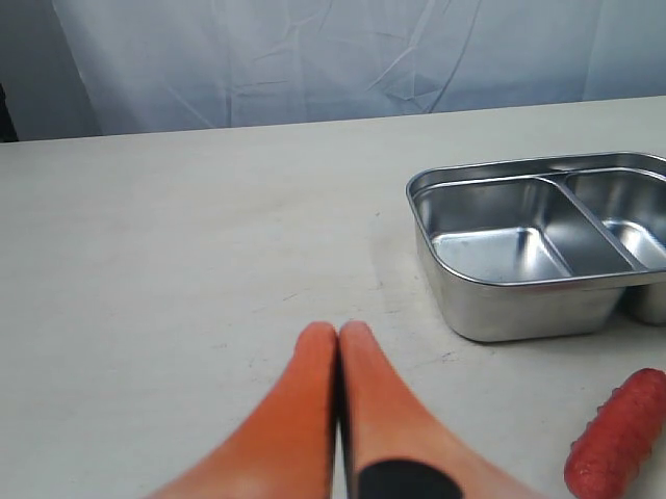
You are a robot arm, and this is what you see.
**Up-down offset from the TCP line to the red sausage at pixel (607, 456), per the wrist camera? (in millimetres) Leave out the unit. Positive means up.**
-117

